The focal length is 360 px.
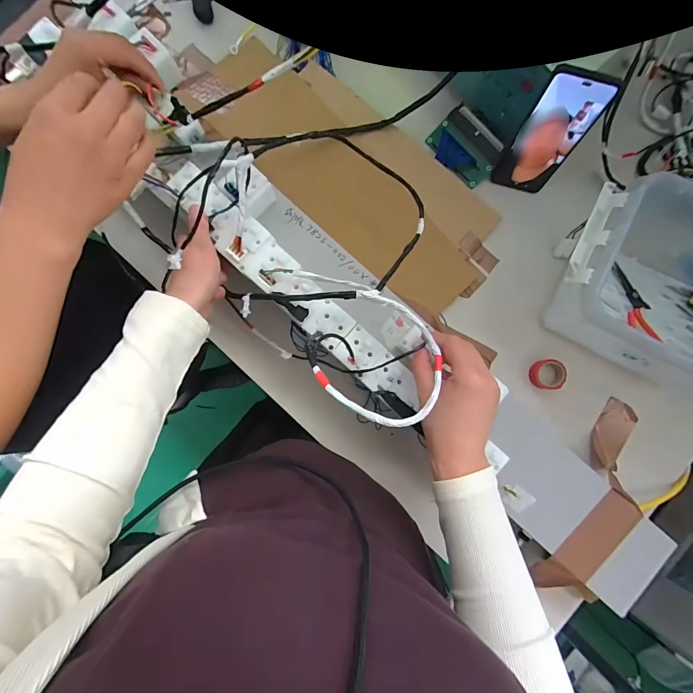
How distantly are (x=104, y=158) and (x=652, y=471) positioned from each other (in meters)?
0.756

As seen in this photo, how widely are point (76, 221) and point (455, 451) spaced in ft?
1.228

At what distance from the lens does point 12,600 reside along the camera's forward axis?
21.8cm

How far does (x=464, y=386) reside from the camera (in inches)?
12.95

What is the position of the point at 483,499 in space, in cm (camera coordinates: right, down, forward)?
(12.7, 14.1, 33.5)

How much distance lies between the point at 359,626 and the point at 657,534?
1.418 ft

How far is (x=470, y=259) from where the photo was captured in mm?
544

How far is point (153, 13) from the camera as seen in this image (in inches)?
21.85

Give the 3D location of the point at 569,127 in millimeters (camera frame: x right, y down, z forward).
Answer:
(282, -277, 459)

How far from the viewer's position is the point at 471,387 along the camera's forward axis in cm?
32.7

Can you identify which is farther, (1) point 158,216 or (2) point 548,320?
(2) point 548,320

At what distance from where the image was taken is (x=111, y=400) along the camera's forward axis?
0.320m

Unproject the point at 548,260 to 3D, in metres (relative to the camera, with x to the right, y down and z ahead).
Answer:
(0.307, -0.131, 0.552)

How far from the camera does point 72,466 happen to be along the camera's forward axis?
294mm

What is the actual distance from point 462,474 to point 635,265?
1.515 feet

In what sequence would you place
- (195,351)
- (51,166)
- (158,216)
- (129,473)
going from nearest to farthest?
(51,166) < (129,473) < (195,351) < (158,216)

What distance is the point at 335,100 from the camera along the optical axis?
0.543 m

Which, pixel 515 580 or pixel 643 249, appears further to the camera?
pixel 643 249

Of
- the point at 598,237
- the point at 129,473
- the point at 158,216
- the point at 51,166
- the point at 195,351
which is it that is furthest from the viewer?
the point at 158,216

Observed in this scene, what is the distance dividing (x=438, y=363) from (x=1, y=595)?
33.8 cm

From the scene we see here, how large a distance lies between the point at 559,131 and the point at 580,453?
429mm

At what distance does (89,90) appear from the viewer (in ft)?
0.948

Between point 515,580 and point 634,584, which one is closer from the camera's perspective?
point 515,580
